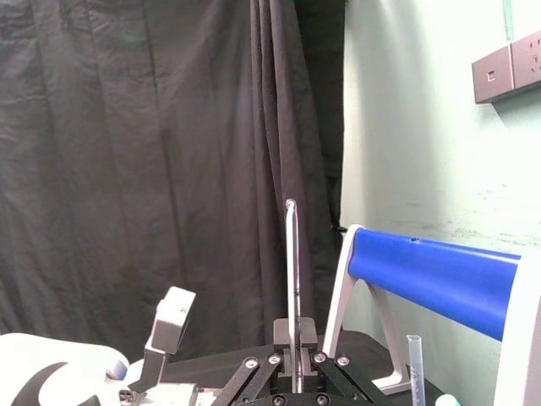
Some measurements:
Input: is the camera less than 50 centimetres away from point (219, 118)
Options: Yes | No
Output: No
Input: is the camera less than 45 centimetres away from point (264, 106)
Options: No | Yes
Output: No
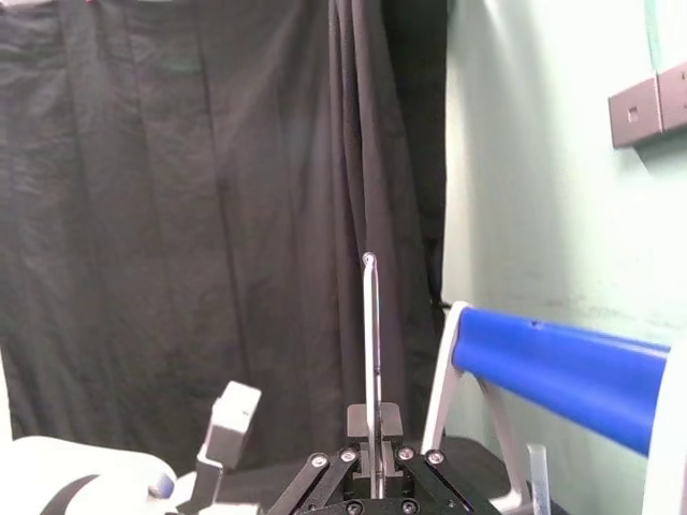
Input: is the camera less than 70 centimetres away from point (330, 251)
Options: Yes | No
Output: No
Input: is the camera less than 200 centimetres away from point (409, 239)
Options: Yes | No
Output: Yes
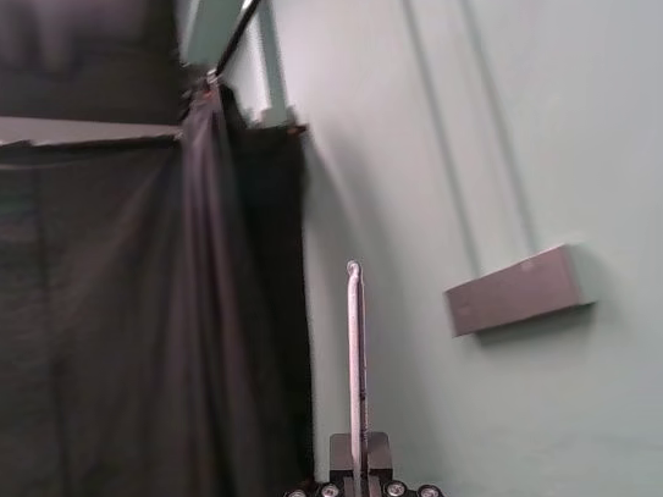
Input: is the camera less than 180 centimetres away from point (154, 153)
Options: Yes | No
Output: Yes
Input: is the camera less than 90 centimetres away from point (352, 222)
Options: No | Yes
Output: No
